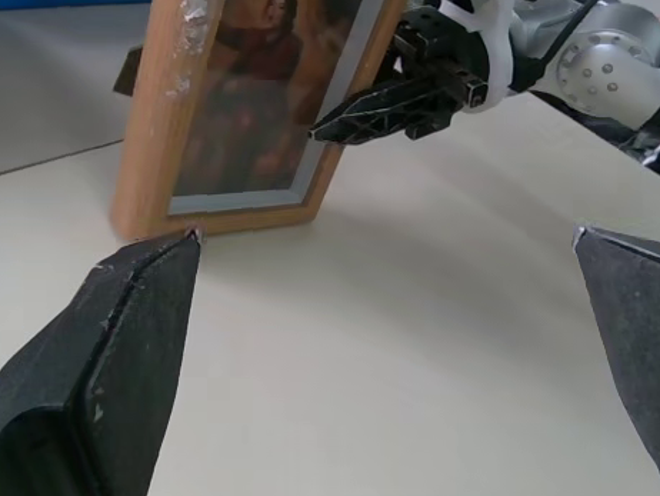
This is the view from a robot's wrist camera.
Prompt: Estimate depth: the surface at (x=97, y=429).
Response: 6.4 cm.

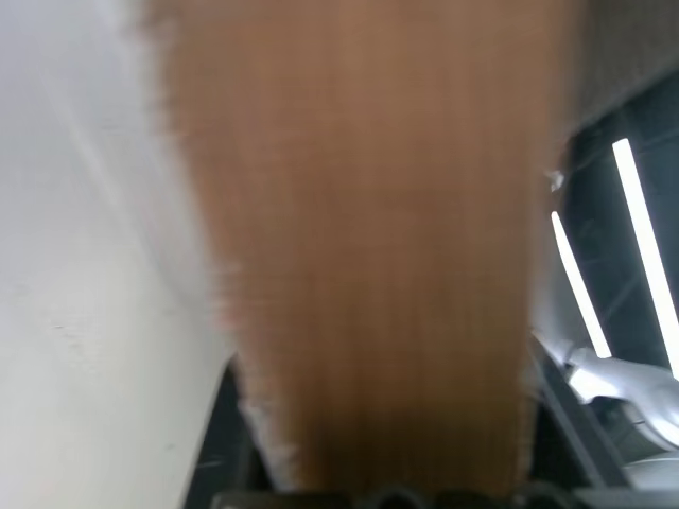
Prompt: Estimate depth: the surface at (x=275, y=367).
Response: 6.6 cm.

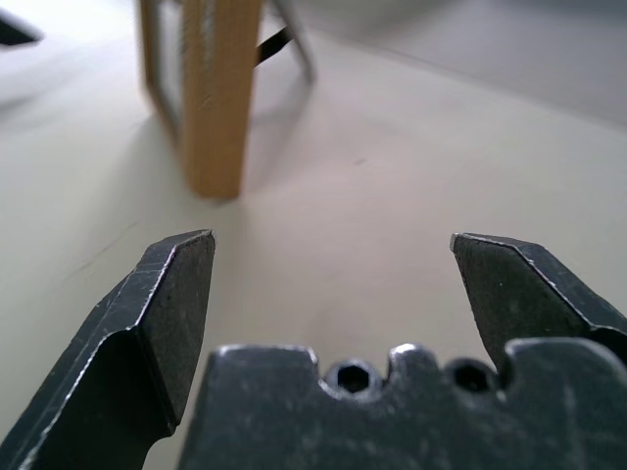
Prompt: Estimate depth: the surface at (x=348, y=164).
Response: 20.1 cm.

